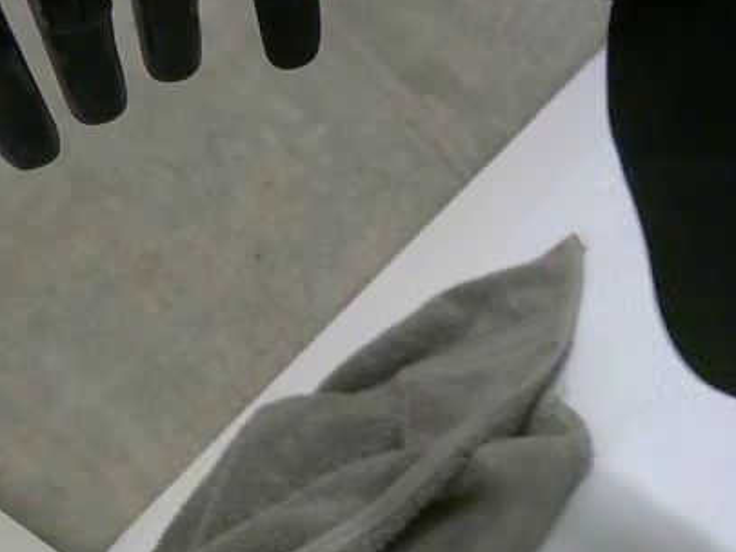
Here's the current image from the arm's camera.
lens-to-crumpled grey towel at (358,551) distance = 0.290 m.
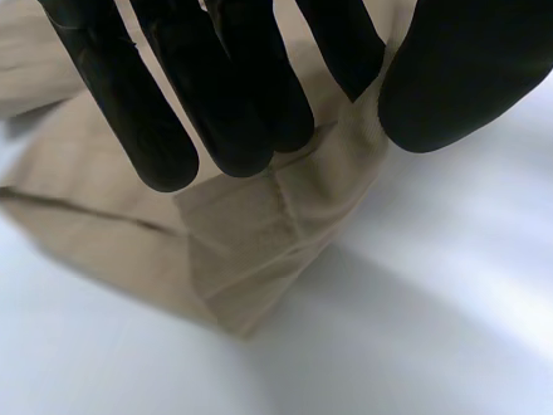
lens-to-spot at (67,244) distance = 0.290 m.
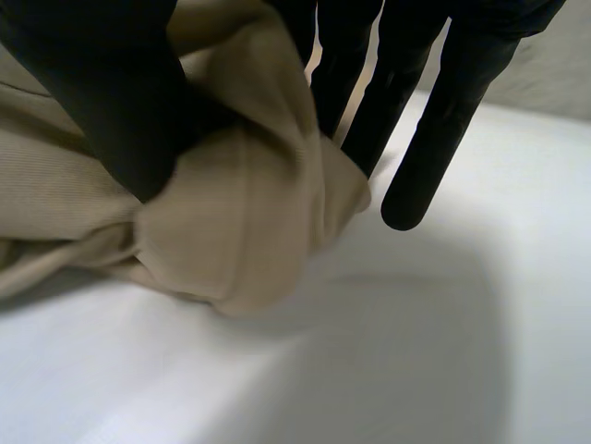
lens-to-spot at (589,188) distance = 0.242 m.
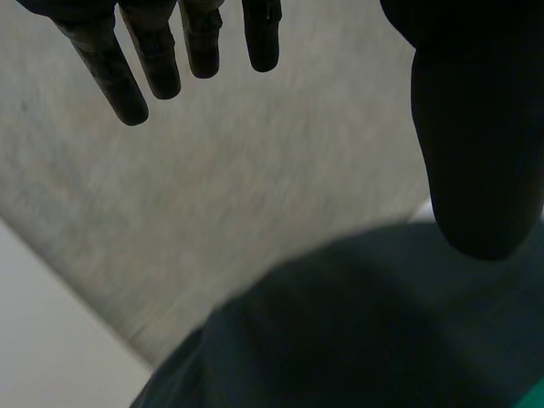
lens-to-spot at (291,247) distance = 0.542 m.
